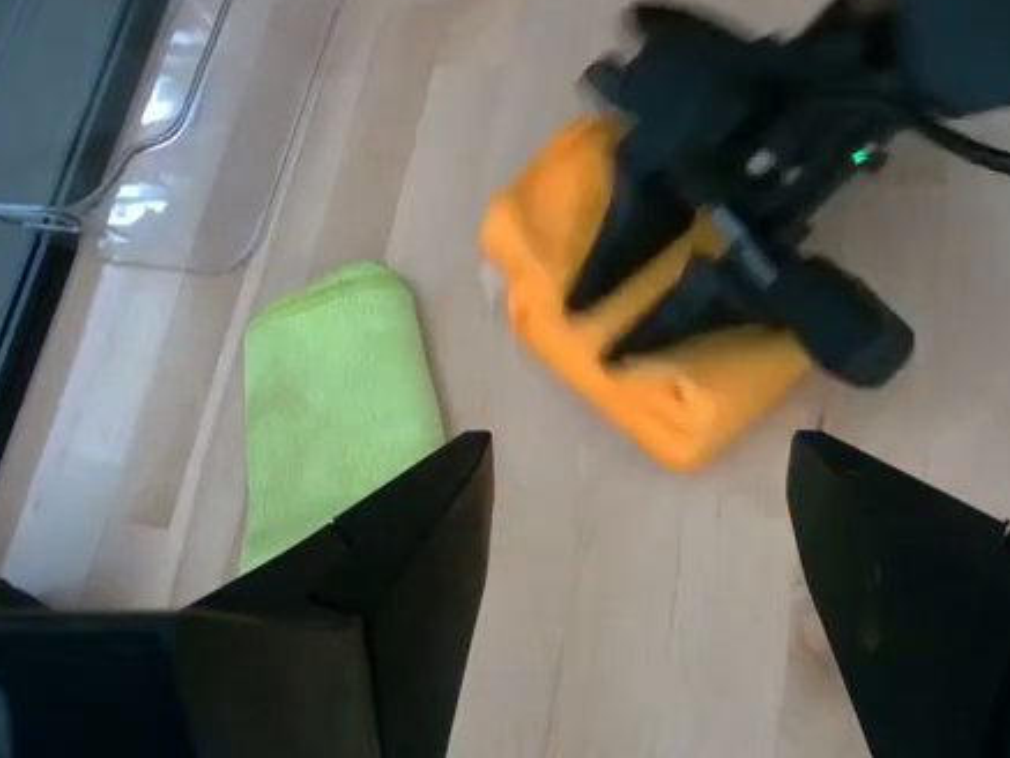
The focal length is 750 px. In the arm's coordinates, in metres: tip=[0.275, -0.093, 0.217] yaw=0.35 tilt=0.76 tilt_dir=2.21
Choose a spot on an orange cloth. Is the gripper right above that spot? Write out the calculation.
Orange cloth: at (685, 396)
Spot straight below the gripper: (739, 584)
Offset right in the image ≈ -0.015 m
Offset up in the image ≈ 0.076 m
Image right, in the arm's axes = (cos(yaw), sin(yaw)) = (cos(0.35), sin(0.35)) = (0.939, 0.343)
Image up, in the arm's axes = (-sin(yaw), cos(yaw)) = (-0.343, 0.939)
Move = offset right * image right + offset up * image up = -0.015 * (0.939, 0.343) + 0.076 * (-0.343, 0.939) = (-0.040, 0.066) m
New position = tip + move = (0.275, -0.093) + (-0.040, 0.066) = (0.235, -0.027) m
Length of the move = sqrt((-0.040)^2 + 0.066^2) = 0.077 m
Lined up (within 0.02 m)? 0.077 >= 0.02, so no
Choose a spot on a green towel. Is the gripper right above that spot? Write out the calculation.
Green towel: at (340, 396)
Spot straight below the gripper: (739, 584)
Offset right in the image ≈ -0.191 m
Offset up in the image ≈ 0.095 m
Image right, in the arm's axes = (cos(yaw), sin(yaw)) = (cos(0.35), sin(0.35)) = (0.939, 0.343)
Image up, in the arm's axes = (-sin(yaw), cos(yaw)) = (-0.343, 0.939)
Move = offset right * image right + offset up * image up = -0.191 * (0.939, 0.343) + 0.095 * (-0.343, 0.939) = (-0.212, 0.024) m
New position = tip + move = (0.275, -0.093) + (-0.212, 0.024) = (0.063, -0.069) m
Length of the move = sqrt((-0.212)^2 + 0.024^2) = 0.213 m
Lined up (within 0.02 m)? 0.213 >= 0.02, so no
